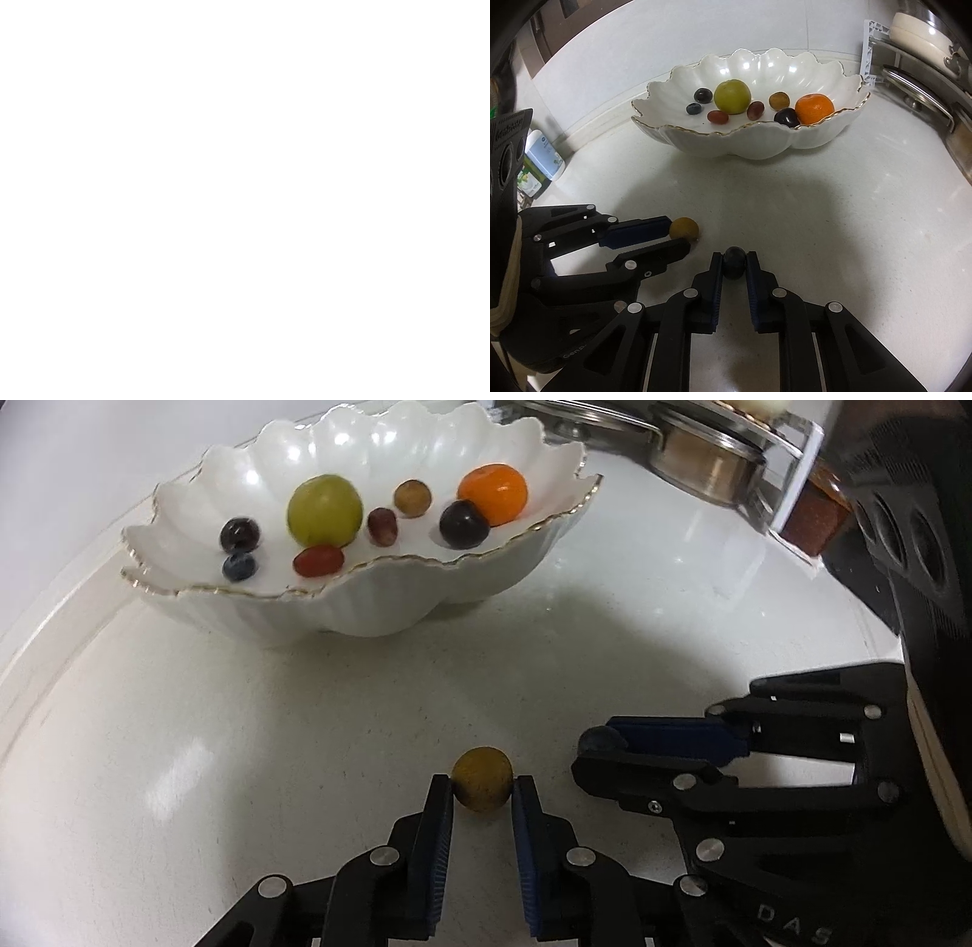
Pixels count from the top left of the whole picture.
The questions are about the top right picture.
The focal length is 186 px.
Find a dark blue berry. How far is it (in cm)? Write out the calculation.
Pixel: (734, 262)
Endpoints: (733, 280), (735, 246)
Span in the image = √((735 − 733)² + (280 − 246)²) = 34 px
Physical span ≈ 2.2 cm
Distance from the camera = focal length × physical span ÷ span in the image = 186 × 2.2 ÷ 34 = 12.0 cm
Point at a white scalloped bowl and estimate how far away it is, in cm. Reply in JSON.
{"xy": [737, 145], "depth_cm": 12.6}
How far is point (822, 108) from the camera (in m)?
0.153
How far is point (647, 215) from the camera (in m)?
0.169
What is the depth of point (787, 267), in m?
0.123
